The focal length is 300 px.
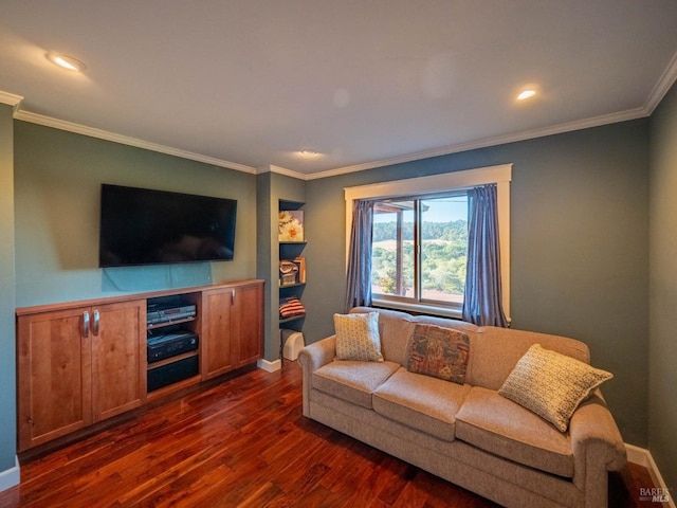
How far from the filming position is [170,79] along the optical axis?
1.74 m

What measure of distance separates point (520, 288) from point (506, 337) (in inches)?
19.0

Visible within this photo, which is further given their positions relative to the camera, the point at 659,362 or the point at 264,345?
the point at 264,345

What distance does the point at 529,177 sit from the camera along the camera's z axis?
2.55m

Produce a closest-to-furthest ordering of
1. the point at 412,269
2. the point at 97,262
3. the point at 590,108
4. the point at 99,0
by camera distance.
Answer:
1. the point at 99,0
2. the point at 590,108
3. the point at 97,262
4. the point at 412,269

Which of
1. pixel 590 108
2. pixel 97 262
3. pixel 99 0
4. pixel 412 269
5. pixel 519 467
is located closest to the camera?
pixel 99 0

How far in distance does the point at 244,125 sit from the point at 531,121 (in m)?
2.27

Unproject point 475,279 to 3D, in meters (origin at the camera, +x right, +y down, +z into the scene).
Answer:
(1.29, 0.24, 2.78)

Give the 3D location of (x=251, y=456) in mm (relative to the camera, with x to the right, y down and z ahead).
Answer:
(-647, 1501, 2189)

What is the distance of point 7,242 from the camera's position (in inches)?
75.6

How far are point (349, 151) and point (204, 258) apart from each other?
1925 millimetres

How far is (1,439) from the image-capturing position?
1.90m

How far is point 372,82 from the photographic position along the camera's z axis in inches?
69.3

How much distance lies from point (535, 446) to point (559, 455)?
103mm

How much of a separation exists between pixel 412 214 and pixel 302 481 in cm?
264

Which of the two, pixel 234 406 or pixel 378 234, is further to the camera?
pixel 378 234

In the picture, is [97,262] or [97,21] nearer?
[97,21]

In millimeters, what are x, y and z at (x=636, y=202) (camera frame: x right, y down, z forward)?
(2173, -374, 2156)

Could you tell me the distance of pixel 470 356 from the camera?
7.95 ft

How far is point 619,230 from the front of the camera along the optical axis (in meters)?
2.21

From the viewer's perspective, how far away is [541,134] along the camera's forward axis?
2.47m

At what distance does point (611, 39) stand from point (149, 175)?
11.4 ft

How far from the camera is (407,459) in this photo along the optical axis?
2.06 meters
